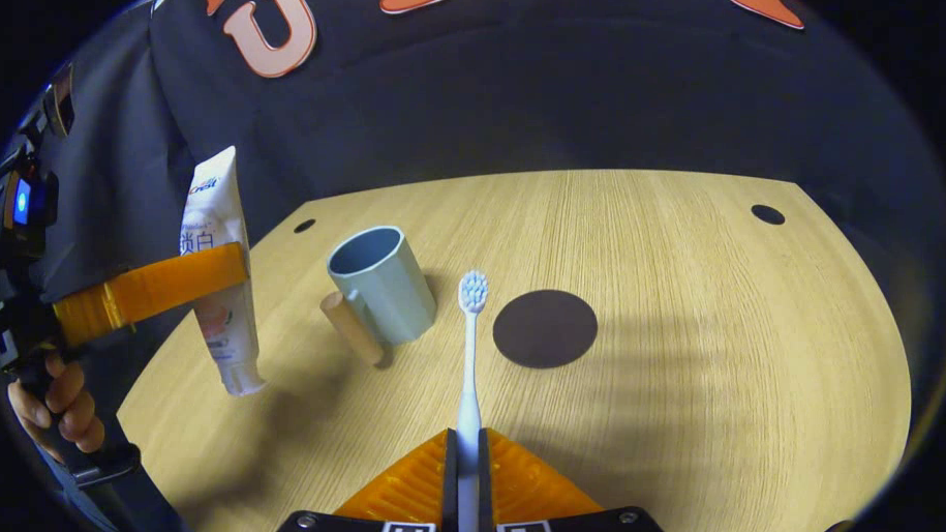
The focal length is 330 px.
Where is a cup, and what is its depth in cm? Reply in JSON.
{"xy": [382, 284], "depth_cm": 25.3}
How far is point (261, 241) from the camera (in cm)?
66.3
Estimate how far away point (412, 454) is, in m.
0.119
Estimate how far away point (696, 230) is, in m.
0.318
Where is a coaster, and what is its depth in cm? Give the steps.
Pixel: (545, 328)
Endpoints: (493, 329), (598, 329)
Apparent size = 598 − 493 = 105 px
Physical size ≈ 8.9 cm
Distance = focal length × physical size / apparent size = 330 × 8.9 / 105 = 28.0 cm
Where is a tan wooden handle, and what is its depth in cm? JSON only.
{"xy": [351, 327], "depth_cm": 22.6}
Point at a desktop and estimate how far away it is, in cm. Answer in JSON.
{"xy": [728, 346], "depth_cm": 20.1}
